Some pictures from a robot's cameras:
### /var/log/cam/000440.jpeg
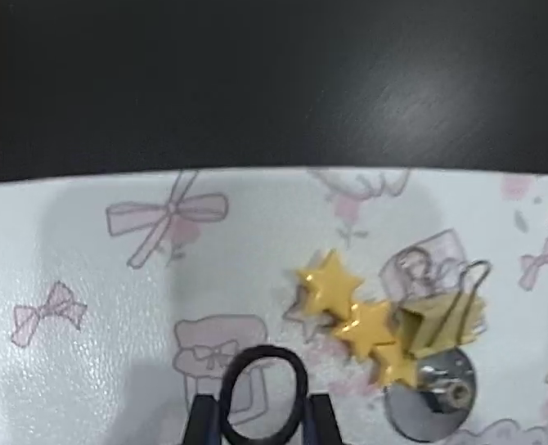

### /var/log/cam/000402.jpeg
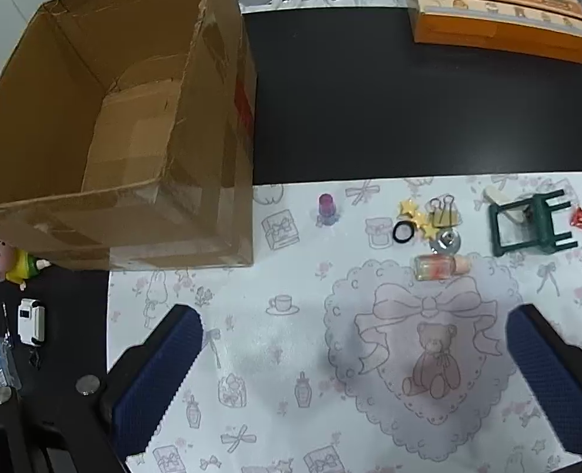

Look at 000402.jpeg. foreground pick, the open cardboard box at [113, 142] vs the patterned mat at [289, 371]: the patterned mat
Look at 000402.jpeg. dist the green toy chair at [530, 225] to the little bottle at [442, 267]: 143 mm
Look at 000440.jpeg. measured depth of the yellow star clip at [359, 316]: 161 mm
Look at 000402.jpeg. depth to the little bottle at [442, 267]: 365 mm
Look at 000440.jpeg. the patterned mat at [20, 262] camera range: 156 mm
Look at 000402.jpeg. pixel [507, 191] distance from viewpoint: 396 mm
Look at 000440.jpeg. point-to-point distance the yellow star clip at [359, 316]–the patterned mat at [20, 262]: 116 mm
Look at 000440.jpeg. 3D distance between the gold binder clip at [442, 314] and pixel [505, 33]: 139 mm
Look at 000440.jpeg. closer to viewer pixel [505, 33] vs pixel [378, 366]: pixel [378, 366]
